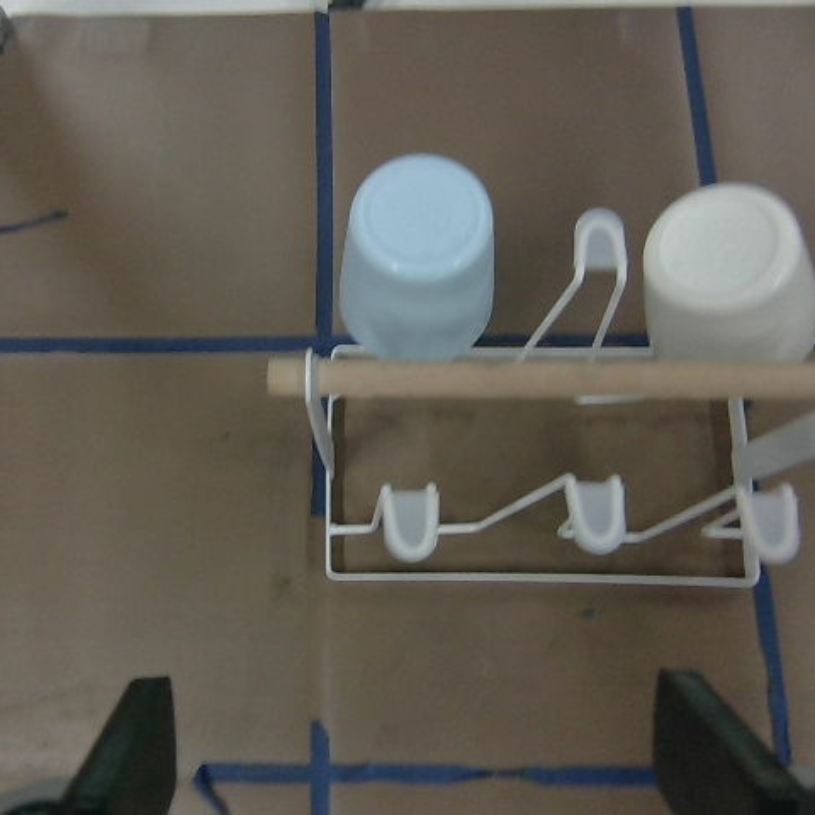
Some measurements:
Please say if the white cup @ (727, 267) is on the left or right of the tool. right
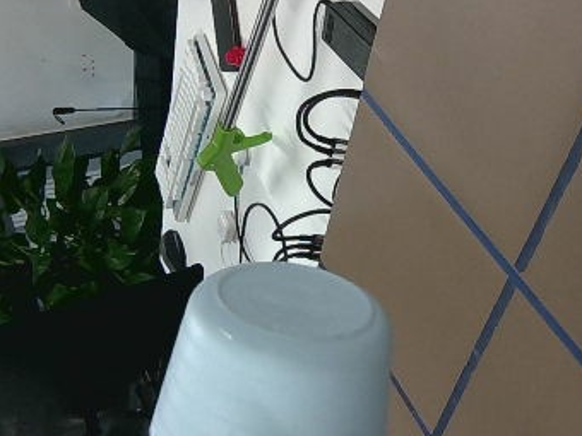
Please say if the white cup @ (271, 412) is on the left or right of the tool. left
